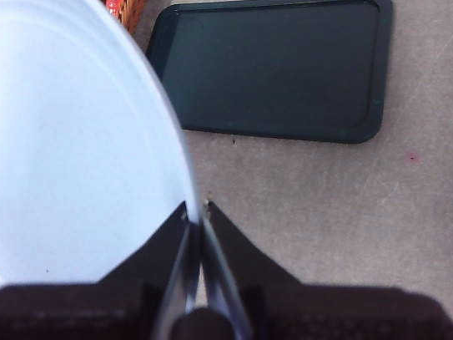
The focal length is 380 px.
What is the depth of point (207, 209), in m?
0.121
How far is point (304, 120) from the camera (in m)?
0.367
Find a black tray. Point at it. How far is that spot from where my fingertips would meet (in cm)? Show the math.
Where the fingertips would meet: at (199, 228), depth ≈ 12.3 cm
Black tray: at (289, 68), depth ≈ 39.5 cm
Forward = object depth − fingertip depth = 39.5 − 12.3 = 27.2 cm
Right of the fingertips ≈ 9.6 cm
Down from the fingertips ≈ -10.3 cm
Straight-line distance = √(forward² + right² + down²) = √(27.2² + 9.6² + (-10.3)²) = 30.6 cm
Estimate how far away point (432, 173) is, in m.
0.313
